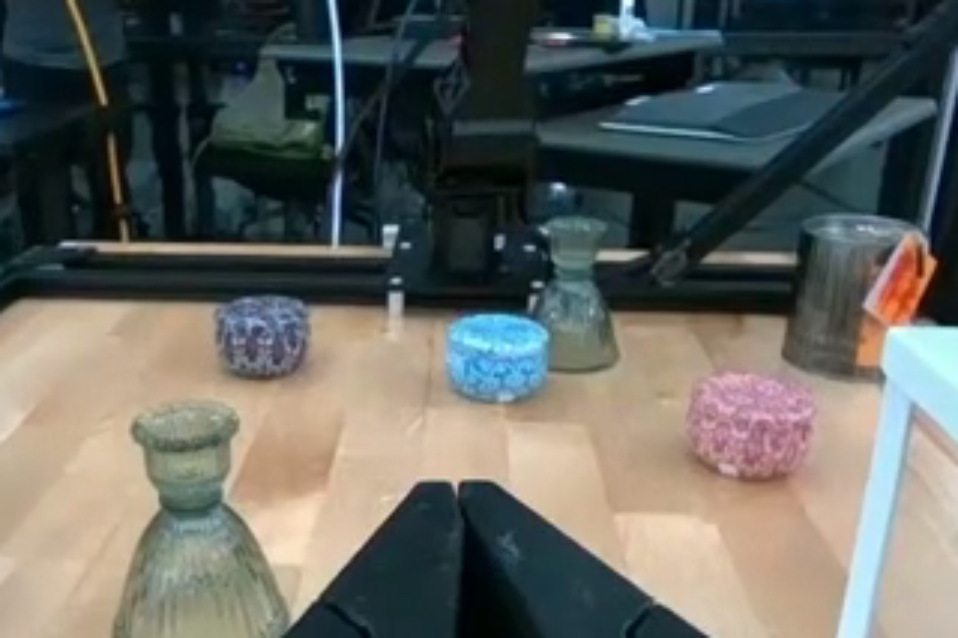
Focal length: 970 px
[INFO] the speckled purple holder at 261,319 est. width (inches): 2
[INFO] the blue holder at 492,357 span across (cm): 6
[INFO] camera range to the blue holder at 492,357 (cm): 59
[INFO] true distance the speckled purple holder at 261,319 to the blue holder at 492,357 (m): 0.15
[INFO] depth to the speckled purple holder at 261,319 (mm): 631
